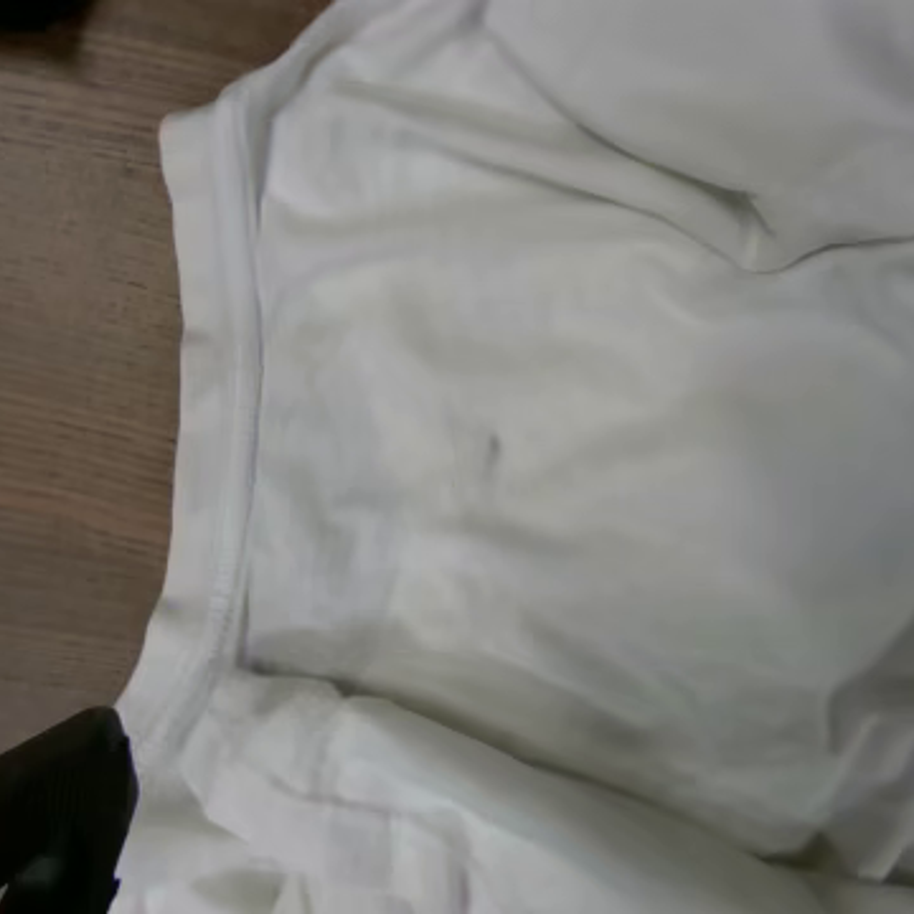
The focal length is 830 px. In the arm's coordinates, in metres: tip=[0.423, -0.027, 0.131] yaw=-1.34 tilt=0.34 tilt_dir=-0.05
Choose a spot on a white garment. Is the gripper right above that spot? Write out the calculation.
White garment: at (727, 465)
Where the gripper would land: (481, 516)
Gap right in the image ≈ 0.071 m
Gap up in the image ≈ 0.014 m
Image right, in the arm's axes = (cos(yaw), sin(yaw)) = (cos(-1.34), sin(-1.34)) = (0.229, -0.973)
Image up, in the arm's axes = (-sin(yaw), cos(yaw)) = (0.973, 0.229)
Move = gap right × image right + gap up × image up = 0.071 × (0.229, -0.973) + 0.014 × (0.973, 0.229) = (0.030, -0.066) m
New position = tip + move = (0.423, -0.027) + (0.030, -0.066) = (0.453, -0.093) m
Length of the move = √(0.030² + (-0.066)²) = 0.072 m
Lined up (within 0.02 m)? 0.072 ≥ 0.02, so no
